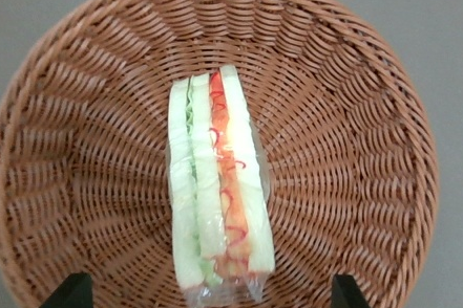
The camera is 314 mm above the tabletop.
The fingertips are 155 mm off the tabletop.
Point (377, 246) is 36 mm above the tabletop.
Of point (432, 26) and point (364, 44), point (432, 26) is lower.
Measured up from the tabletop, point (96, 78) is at 22 mm.
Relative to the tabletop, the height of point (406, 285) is 58 mm.
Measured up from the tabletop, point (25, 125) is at 45 mm.
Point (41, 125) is 36 mm above the tabletop.
